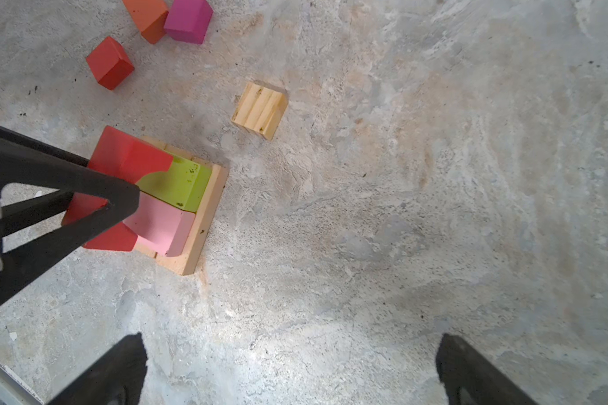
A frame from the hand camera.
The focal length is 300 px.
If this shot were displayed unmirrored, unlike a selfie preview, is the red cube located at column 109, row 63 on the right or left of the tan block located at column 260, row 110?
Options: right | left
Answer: left
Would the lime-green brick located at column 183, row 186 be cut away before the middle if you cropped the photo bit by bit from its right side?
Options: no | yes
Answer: no
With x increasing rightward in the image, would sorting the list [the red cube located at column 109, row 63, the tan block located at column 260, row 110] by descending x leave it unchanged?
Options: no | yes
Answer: no
